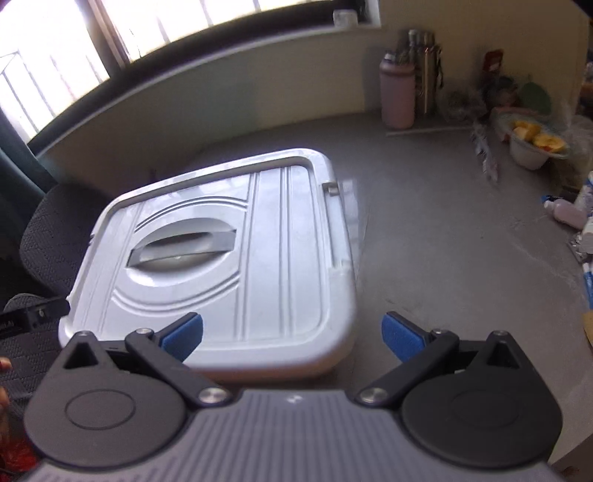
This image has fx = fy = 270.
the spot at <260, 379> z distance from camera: 18 centimeters
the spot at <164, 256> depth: 25 centimeters
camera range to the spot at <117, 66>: 55 centimeters
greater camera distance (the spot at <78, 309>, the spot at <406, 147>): the spot at <406, 147>
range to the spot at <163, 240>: 26 centimeters
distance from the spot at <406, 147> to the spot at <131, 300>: 58 centimeters
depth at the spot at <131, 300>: 23 centimeters
